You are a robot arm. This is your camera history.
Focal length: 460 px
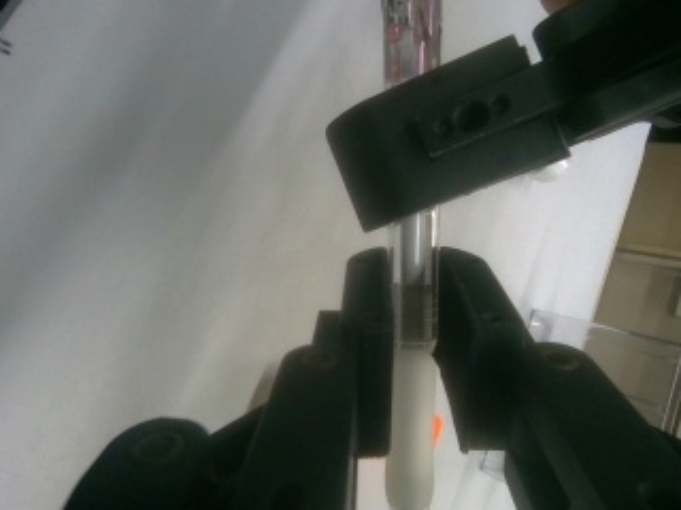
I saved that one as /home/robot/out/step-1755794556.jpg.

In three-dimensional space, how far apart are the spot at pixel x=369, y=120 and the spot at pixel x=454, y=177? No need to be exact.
approximately 16 mm
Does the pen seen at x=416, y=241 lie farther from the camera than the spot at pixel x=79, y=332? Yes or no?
no
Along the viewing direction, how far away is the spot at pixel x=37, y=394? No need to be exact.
approximately 120 mm
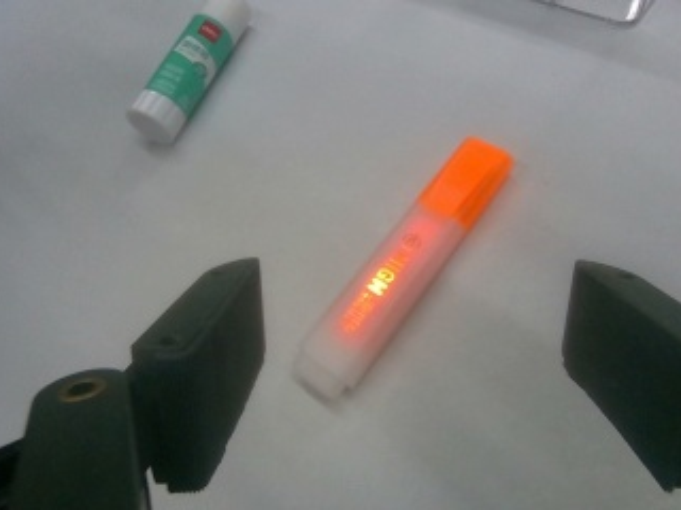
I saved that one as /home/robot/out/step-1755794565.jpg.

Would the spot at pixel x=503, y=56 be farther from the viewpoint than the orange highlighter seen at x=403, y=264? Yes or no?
yes
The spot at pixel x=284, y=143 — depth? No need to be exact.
approximately 235 mm
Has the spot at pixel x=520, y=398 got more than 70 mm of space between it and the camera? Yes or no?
yes
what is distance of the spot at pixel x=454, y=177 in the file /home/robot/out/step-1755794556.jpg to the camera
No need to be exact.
approximately 71 mm
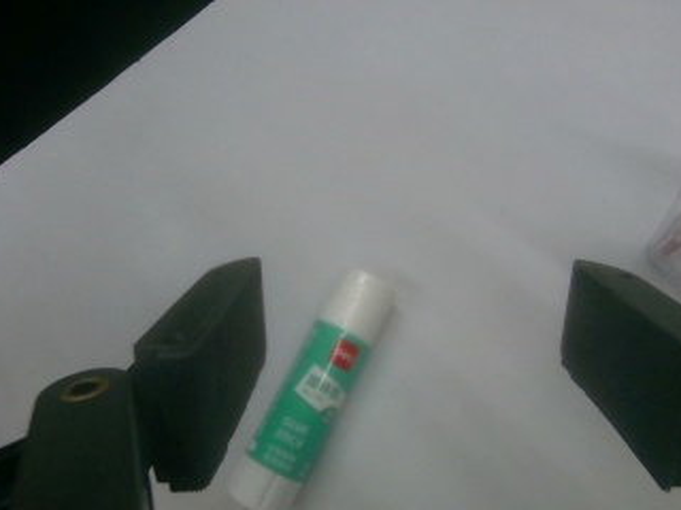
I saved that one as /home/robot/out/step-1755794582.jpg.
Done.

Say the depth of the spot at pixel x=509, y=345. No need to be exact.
approximately 183 mm
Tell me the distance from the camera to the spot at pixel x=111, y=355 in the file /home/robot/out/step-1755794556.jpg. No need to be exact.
approximately 131 mm
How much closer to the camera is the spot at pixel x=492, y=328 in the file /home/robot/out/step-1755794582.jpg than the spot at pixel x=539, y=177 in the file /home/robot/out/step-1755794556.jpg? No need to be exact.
97 mm
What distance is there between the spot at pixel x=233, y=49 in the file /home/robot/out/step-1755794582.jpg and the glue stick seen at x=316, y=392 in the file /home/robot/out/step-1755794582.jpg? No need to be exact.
approximately 250 mm
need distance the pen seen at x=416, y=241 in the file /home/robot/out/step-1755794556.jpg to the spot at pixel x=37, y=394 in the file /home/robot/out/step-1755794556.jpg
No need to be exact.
approximately 103 mm
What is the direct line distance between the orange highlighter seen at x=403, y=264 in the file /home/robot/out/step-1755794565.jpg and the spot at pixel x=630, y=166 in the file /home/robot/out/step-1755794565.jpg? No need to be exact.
approximately 106 mm
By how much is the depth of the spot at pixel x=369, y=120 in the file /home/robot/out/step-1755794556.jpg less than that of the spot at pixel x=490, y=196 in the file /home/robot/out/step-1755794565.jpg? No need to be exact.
116 mm
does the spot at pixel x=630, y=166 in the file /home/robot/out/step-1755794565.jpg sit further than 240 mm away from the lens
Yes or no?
no
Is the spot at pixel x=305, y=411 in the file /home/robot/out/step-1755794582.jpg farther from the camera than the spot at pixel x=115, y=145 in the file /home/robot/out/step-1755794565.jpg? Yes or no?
no
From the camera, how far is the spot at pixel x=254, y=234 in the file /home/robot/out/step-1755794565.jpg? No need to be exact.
approximately 213 mm
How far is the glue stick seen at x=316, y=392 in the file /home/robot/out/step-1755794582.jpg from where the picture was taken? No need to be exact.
approximately 174 mm
